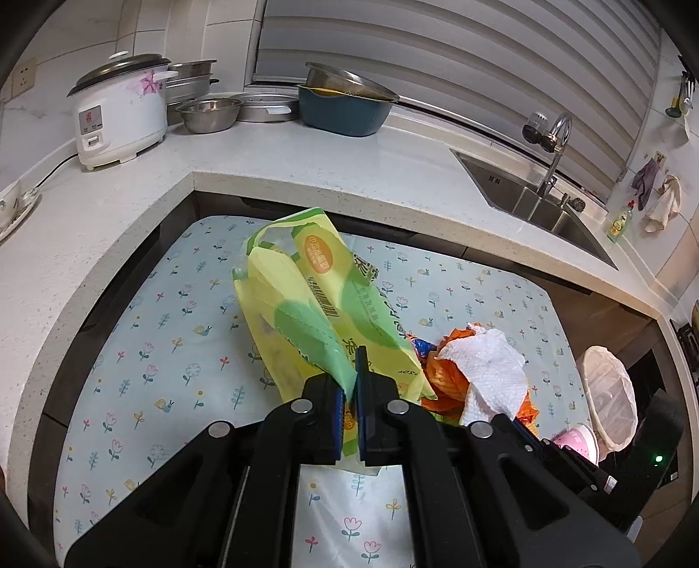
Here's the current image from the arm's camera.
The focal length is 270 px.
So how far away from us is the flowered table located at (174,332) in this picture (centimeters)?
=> 25.9 cm
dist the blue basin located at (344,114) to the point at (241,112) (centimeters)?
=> 28.9 cm
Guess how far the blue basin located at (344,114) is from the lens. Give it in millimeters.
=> 566 mm
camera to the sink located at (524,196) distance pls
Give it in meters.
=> 0.809 m
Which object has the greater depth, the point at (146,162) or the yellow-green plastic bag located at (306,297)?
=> The point at (146,162)
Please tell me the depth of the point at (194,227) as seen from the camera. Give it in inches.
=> 15.5 in
